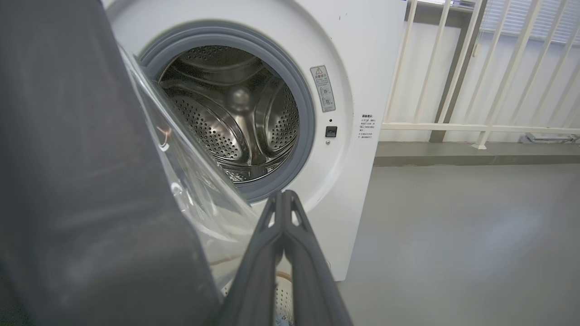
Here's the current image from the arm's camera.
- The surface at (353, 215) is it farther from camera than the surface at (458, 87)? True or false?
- False.
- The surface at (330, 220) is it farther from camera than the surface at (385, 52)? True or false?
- True.
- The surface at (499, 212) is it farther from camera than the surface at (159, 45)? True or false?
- True.
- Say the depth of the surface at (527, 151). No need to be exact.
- 142 cm.
